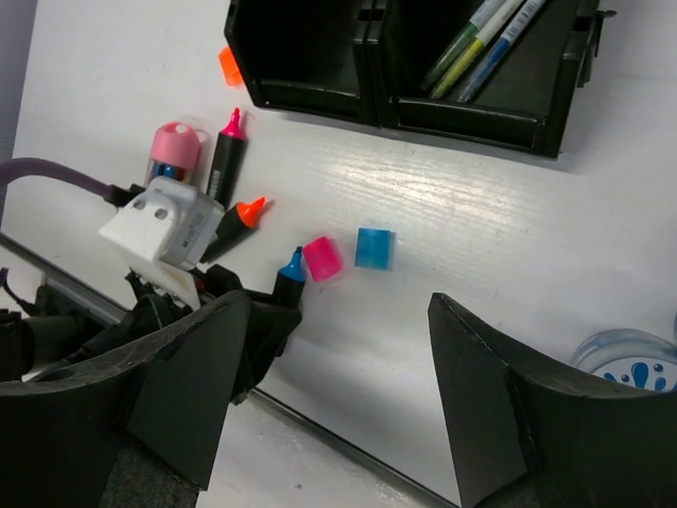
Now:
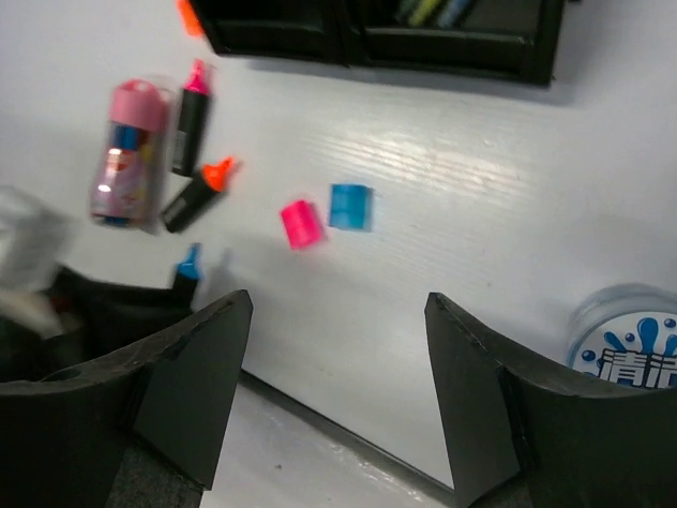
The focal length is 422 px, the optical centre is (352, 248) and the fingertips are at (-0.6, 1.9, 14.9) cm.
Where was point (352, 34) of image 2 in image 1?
[386, 103]
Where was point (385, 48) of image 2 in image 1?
[414, 115]
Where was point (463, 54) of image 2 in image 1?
[483, 127]
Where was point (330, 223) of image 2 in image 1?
[356, 262]
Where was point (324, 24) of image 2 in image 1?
[360, 91]
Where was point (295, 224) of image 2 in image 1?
[322, 261]
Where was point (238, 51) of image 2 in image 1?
[277, 106]
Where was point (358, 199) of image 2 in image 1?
[382, 242]
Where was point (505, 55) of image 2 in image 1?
[519, 130]
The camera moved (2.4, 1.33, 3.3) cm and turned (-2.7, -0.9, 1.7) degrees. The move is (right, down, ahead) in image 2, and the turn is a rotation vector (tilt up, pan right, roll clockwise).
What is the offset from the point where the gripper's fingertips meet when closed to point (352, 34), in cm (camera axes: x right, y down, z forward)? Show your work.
Match in image 1: (386, 103)
Lens distortion: small
With the camera's turn undone = (386, 103) rotated by (2.7, 0.9, -1.7) degrees = (389, 79)
Shift in y = 79 − 34 = 45 px
Pixels from centre = 79 − 248 = -169 px
Depth = (focal length × move down − pixels from centre × move ahead) / shift = (422 × 1.33 − (-169) × 3.3) / 45 = (561.26 − (-557.7)) / 45 = 1118.96 / 45 = 24.9 cm
Right of the camera = (x − centre x) × depth / focal length = (352 − 352) × 24.9 / 422 = 0.0 cm
Down from the camera = (y − centre y) × depth / focal length = (34 − 248) × 24.9 / 422 = -12.6 cm
Offset = (right, down, depth) − fingertips = (0.0, -12.6, 24.9) − (-0.6, 1.9, 14.9) = (0.6, -14.5, 10.0) cm
Would the fingertips close on that exact spot? no
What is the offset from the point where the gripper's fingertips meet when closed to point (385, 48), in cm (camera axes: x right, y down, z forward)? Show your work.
Match in image 1: (414, 115)
Lens distortion: small
With the camera's turn undone = (414, 115) rotated by (2.7, 0.9, -1.7) degrees = (418, 91)
Shift in y = 91 − 48 = 43 px
Pixels from centre = 91 − 248 = -157 px
Depth = (focal length × move down − pixels from centre × move ahead) / shift = (422 × 1.33 − (-157) × 3.3) / 43 = (561.26 − (-518.1)) / 43 = 1079.36 / 43 = 25.1 cm
Right of the camera = (x − centre x) × depth / focal length = (385 − 352) × 25.1 / 422 = 2.0 cm
Down from the camera = (y − centre y) × depth / focal length = (48 − 248) × 25.1 / 422 = -11.9 cm
Offset = (right, down, depth) − fingertips = (2.0, -11.9, 25.1) − (-0.6, 1.9, 14.9) = (2.6, -13.8, 10.2) cm
Would the fingertips close on that exact spot? no
